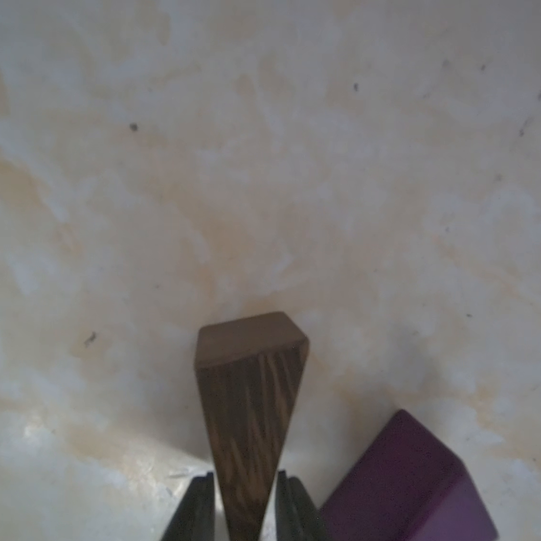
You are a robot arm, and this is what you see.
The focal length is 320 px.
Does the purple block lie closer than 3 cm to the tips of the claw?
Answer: no
